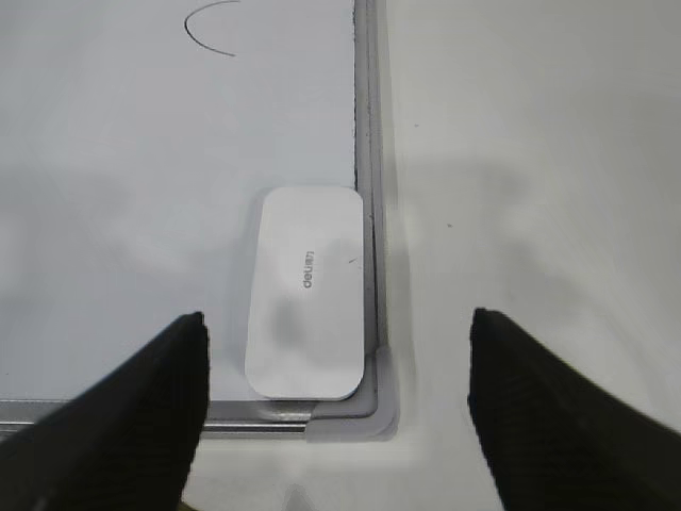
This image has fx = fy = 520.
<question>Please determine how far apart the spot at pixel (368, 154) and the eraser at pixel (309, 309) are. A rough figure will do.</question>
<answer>The distance from the spot at pixel (368, 154) to the eraser at pixel (309, 309) is 6 in.</answer>
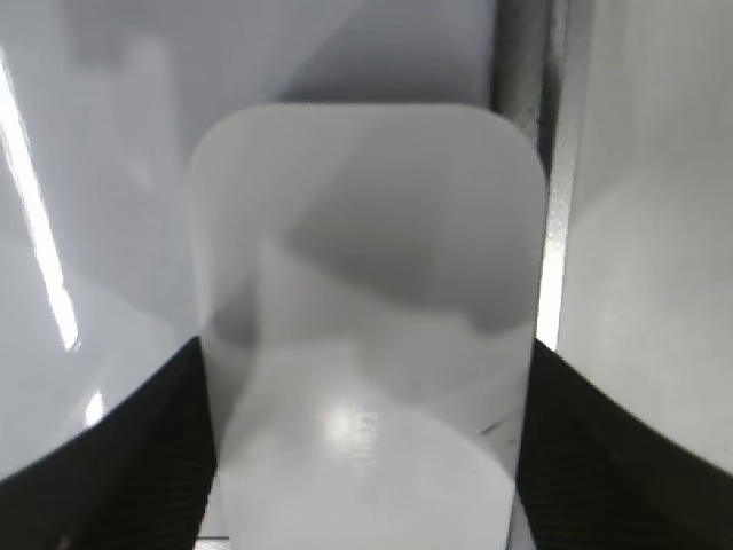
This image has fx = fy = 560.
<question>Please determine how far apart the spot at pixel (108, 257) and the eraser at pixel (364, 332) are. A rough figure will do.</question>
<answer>The distance from the spot at pixel (108, 257) to the eraser at pixel (364, 332) is 3 in.</answer>
